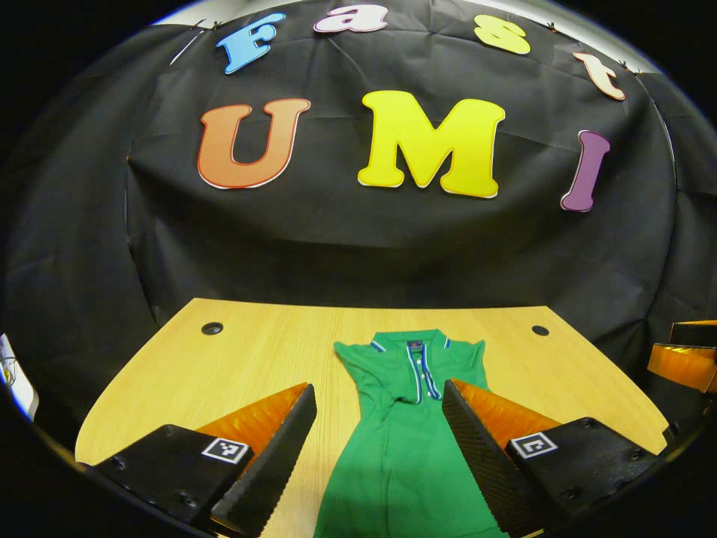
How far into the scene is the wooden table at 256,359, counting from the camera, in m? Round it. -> 0.36 metres.
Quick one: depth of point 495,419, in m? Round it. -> 0.07 metres.
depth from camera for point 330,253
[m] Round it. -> 0.53 metres.
